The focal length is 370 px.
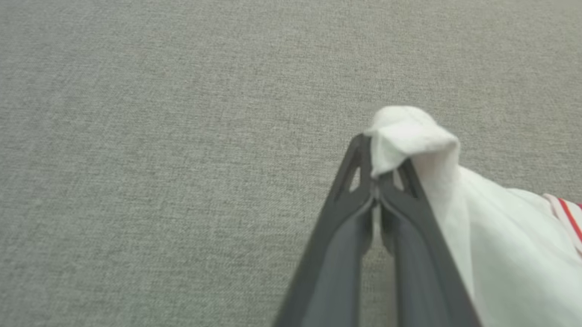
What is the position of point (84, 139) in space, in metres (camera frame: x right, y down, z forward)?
(-0.099, -0.013, 0.195)

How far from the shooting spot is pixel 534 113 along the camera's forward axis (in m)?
0.201

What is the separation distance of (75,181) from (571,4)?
43.3 cm

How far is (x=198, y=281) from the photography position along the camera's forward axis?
0.513 ft

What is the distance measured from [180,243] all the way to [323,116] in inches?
3.66

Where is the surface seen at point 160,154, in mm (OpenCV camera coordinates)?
(-61, -5, 189)

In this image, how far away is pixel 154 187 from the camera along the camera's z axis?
0.588ft

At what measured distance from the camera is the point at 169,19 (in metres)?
0.256

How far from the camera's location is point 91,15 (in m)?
0.261

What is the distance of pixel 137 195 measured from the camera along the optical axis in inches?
6.96

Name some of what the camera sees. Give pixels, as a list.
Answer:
- white sleeve (542,281)

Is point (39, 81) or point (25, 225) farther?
point (39, 81)

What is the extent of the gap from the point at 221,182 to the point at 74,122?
85 mm

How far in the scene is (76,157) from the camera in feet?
0.621

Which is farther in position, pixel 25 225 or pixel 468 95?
pixel 468 95

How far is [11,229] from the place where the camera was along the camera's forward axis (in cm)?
17.1

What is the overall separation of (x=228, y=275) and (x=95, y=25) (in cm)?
19.5

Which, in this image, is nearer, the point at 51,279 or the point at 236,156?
the point at 51,279
